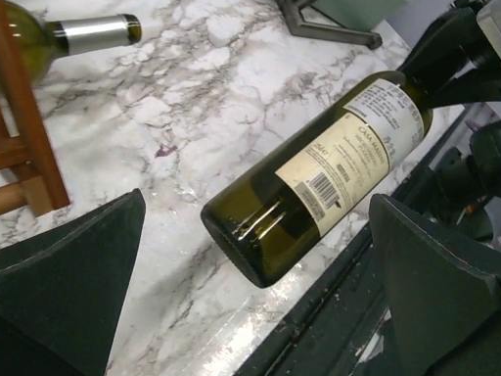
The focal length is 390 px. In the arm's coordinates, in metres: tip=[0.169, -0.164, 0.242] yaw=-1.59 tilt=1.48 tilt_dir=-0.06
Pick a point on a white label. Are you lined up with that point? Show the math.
White label: pixel (344, 163)
Where the gripper would land if lowered vertically: (144, 313)
Offset right in the picture ≈ 0.093 m
Offset up in the picture ≈ 0.080 m
Picture right, in the arm's axes = (cos(yaw), sin(yaw)) = (cos(-1.59), sin(-1.59)) = (-0.019, -1.000)
Picture up, in the arm's axes = (-sin(yaw), cos(yaw)) = (1.000, -0.019)
Move = offset right * picture right + offset up * picture up = 0.093 * (-0.019, -1.000) + 0.080 * (1.000, -0.019) = (0.078, -0.095) m
Goal = tip + move = (0.169, -0.164) + (0.078, -0.095) = (0.247, -0.259) m
Distance to move = sqrt(0.078^2 + (-0.095)^2) = 0.123 m
Lined up (within 0.02 m)? 0.123 >= 0.02, so no
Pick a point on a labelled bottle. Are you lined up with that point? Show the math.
Labelled bottle: pixel (268, 217)
Where the gripper would land if lowered vertically: (144, 313)
Offset right in the picture ≈ 0.046 m
Offset up in the picture ≈ 0.038 m
Picture right, in the arm's axes = (cos(yaw), sin(yaw)) = (cos(-1.59), sin(-1.59)) = (-0.019, -1.000)
Picture up, in the arm's axes = (-sin(yaw), cos(yaw)) = (1.000, -0.019)
Move = offset right * picture right + offset up * picture up = 0.046 * (-0.019, -1.000) + 0.038 * (1.000, -0.019) = (0.037, -0.047) m
Goal = tip + move = (0.169, -0.164) + (0.037, -0.047) = (0.206, -0.211) m
Distance to move = sqrt(0.037^2 + (-0.047)^2) = 0.060 m
Lined up (within 0.02 m)? 0.060 >= 0.02, so no
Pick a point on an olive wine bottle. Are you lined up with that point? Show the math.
Olive wine bottle: pixel (47, 41)
Where the gripper would land if lowered vertically: (144, 313)
Offset right in the picture ≈ -0.126 m
Offset up in the picture ≈ 0.176 m
Picture right, in the arm's axes = (cos(yaw), sin(yaw)) = (cos(-1.59), sin(-1.59)) = (-0.019, -1.000)
Picture up, in the arm's axes = (-sin(yaw), cos(yaw)) = (1.000, -0.019)
Move = offset right * picture right + offset up * picture up = -0.126 * (-0.019, -1.000) + 0.176 * (1.000, -0.019) = (0.178, 0.123) m
Goal = tip + move = (0.169, -0.164) + (0.178, 0.123) = (0.347, -0.041) m
Distance to move = sqrt(0.178^2 + 0.123^2) = 0.216 m
Lined up (within 0.02 m)? 0.216 >= 0.02, so no
